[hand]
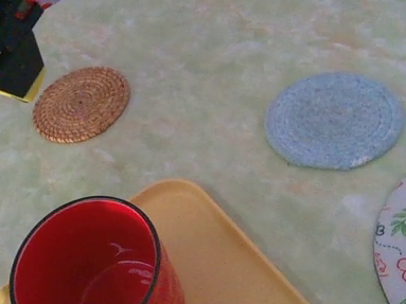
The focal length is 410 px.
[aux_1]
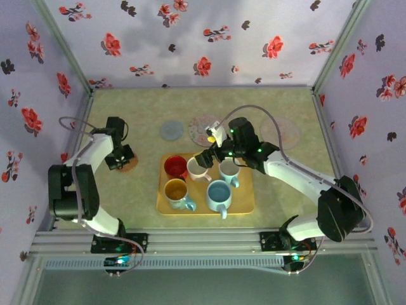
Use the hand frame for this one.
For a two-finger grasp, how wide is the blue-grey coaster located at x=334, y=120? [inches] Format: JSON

{"result_in": 4.3}

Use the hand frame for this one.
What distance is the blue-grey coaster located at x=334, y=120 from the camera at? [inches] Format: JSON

{"result_in": 13.4}

